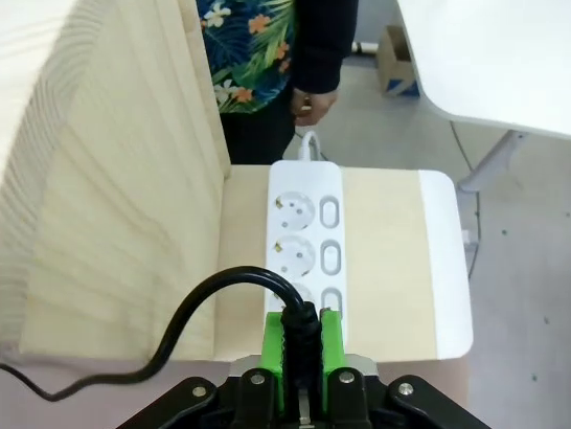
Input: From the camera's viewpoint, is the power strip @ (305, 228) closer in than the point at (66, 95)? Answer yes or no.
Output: No
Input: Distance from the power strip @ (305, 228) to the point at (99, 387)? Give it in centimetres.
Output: 28.7 cm
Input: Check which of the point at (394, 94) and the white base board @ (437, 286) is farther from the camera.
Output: The point at (394, 94)
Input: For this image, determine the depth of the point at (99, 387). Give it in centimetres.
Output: 35.5 cm
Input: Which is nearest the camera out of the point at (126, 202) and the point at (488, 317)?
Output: The point at (126, 202)
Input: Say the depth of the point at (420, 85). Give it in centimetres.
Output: 55.5 cm
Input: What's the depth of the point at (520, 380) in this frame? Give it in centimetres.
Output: 118.8 cm
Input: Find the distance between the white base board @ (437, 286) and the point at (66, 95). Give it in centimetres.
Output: 35.3 cm
